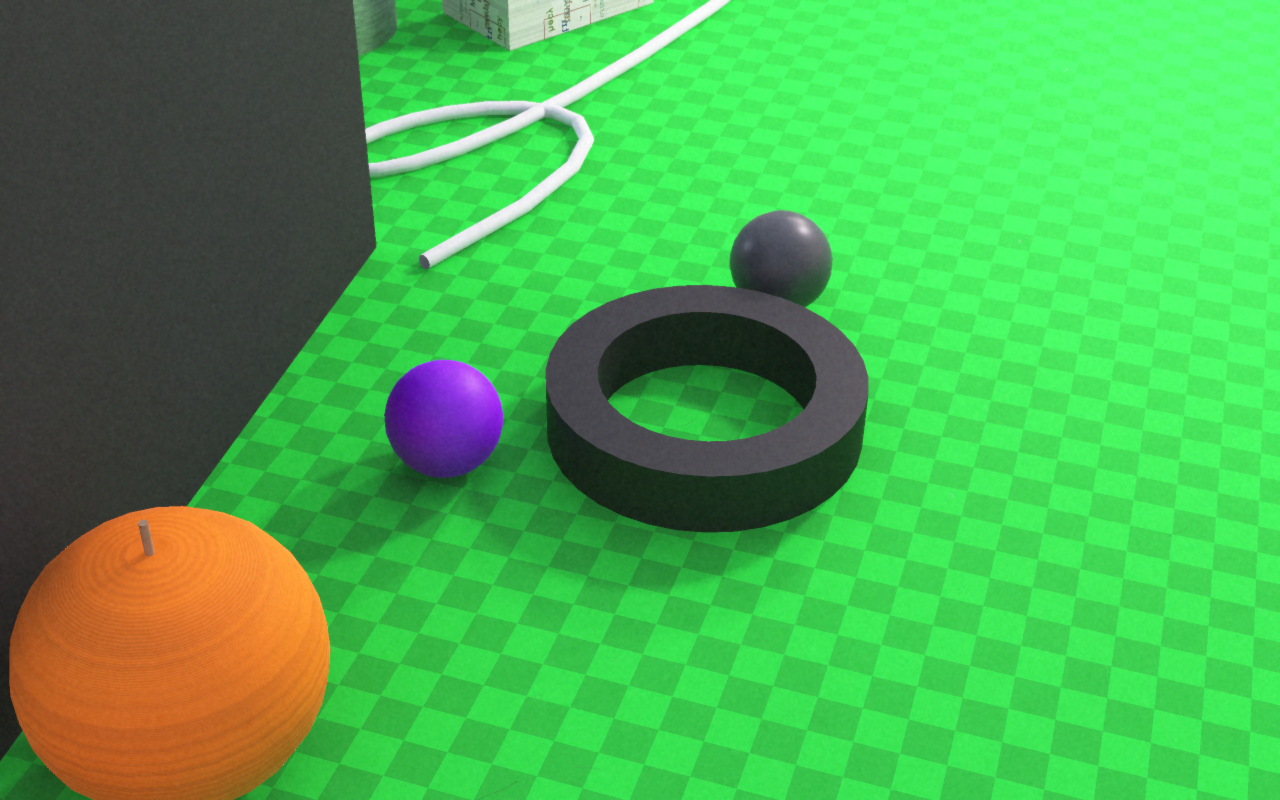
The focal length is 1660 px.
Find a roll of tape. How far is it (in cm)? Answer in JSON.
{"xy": [695, 469], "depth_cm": 53.3}
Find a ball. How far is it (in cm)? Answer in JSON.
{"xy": [782, 257], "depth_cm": 62.0}
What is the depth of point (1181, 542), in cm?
54.4
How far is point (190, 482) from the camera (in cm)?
55.1
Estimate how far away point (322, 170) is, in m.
0.616
